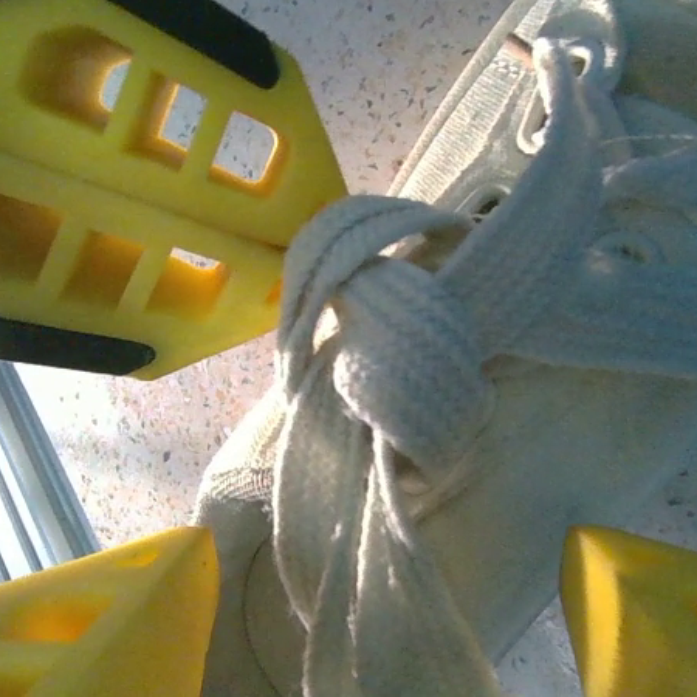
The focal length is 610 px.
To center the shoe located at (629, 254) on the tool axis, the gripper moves 3.7 cm right and 4.2 cm up.
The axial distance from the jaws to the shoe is 2.0 cm.
